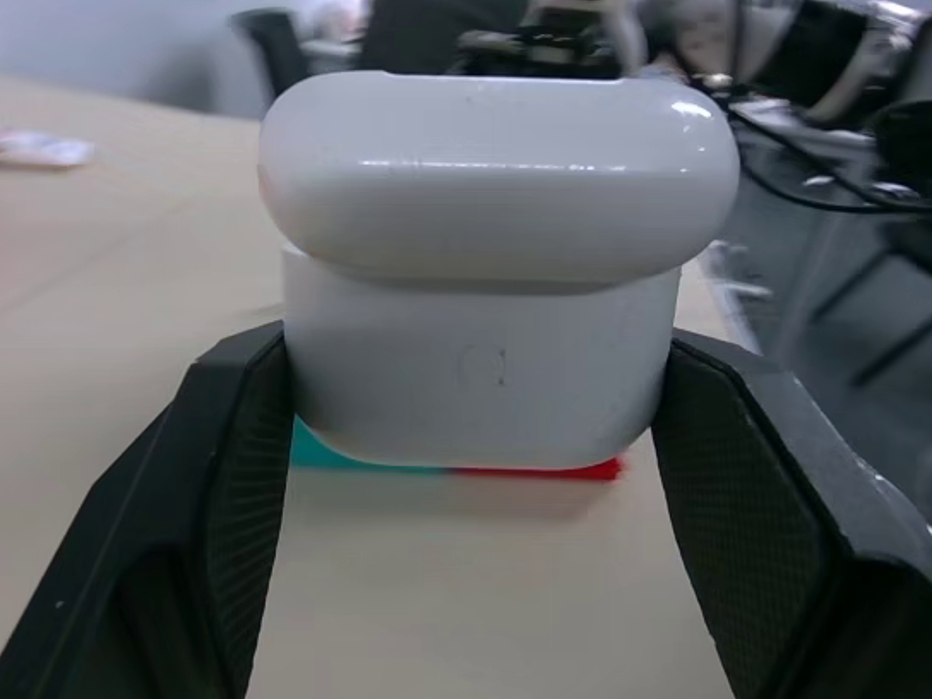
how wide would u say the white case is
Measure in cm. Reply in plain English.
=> The white case: about 5.0 cm.
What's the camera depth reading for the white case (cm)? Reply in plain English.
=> About 8.1 cm from the camera.
